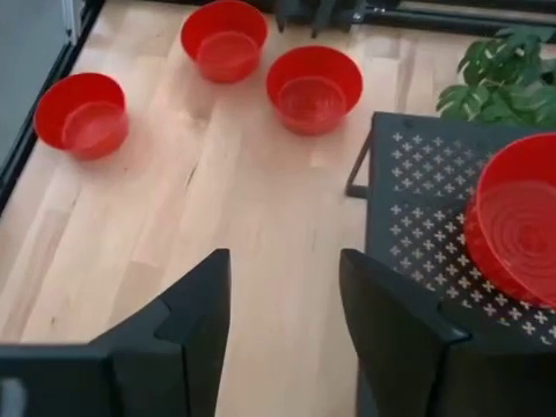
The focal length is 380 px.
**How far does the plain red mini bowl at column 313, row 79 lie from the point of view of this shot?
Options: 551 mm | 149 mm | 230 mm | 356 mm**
551 mm

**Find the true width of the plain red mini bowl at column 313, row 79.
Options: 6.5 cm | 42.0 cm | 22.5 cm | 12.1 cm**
12.1 cm

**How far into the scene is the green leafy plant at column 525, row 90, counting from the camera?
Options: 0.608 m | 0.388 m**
0.388 m

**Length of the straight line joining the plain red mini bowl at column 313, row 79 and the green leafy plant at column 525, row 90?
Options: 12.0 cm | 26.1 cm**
26.1 cm

